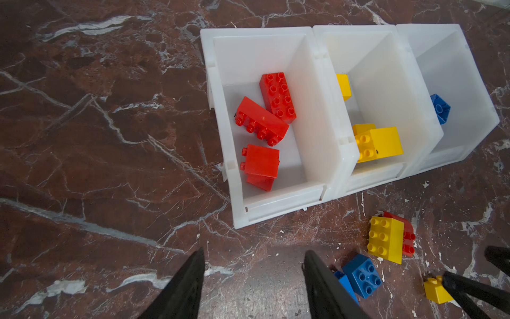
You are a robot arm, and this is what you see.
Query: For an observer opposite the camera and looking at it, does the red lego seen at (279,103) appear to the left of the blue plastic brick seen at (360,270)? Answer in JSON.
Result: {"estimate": "no"}
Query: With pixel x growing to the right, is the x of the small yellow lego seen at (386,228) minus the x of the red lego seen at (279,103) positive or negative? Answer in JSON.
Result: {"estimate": "positive"}
